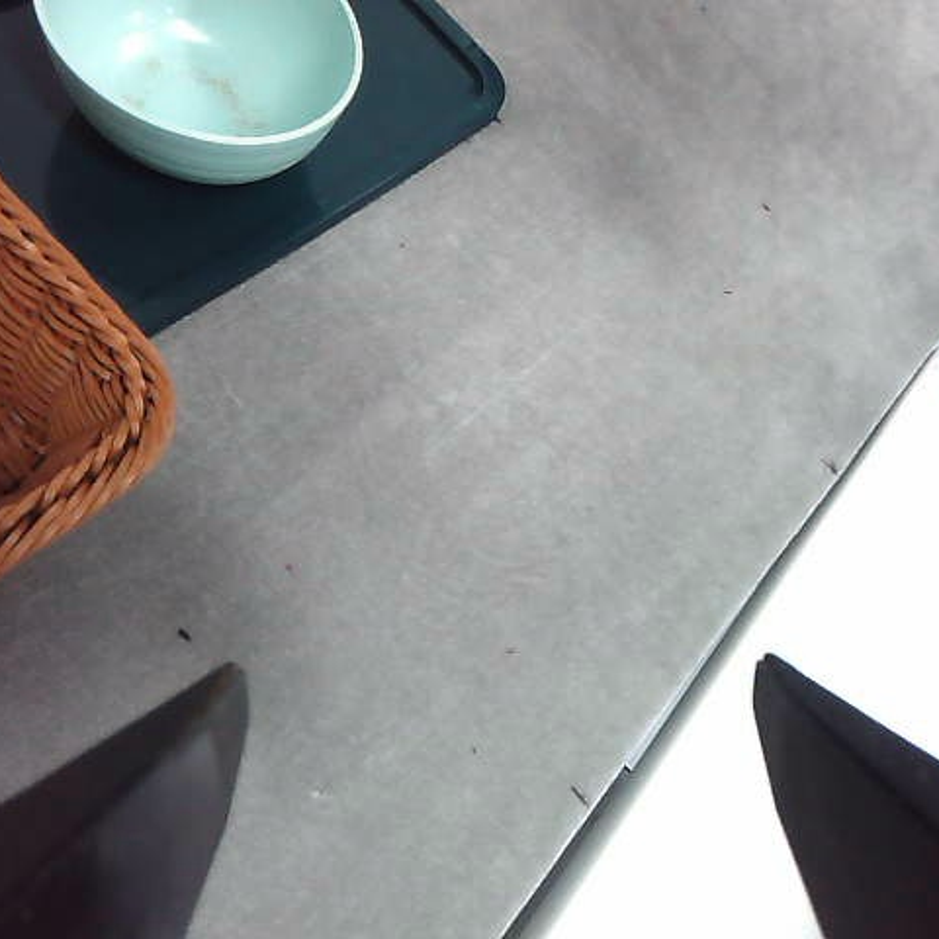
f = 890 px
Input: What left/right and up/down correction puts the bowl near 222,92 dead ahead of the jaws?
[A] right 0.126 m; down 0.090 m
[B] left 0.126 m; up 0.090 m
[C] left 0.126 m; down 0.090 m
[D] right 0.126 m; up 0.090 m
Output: B
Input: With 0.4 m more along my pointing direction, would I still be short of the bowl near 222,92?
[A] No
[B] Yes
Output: A
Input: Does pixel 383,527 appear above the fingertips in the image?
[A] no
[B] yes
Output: B
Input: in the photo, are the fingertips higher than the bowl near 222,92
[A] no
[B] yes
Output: A
